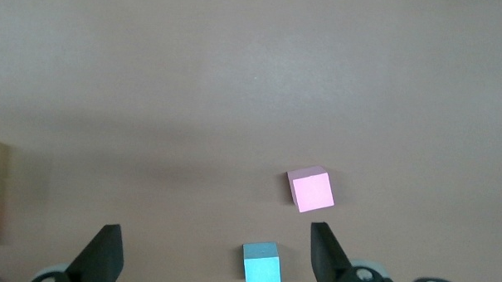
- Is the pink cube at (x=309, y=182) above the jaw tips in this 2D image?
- Yes
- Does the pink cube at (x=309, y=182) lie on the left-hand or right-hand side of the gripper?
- Right
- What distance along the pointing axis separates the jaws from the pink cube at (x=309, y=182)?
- 37.4 centimetres
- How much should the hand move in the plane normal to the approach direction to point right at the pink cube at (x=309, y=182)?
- Right 13.5 centimetres / down 10.6 centimetres
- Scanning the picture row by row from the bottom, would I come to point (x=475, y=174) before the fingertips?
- No
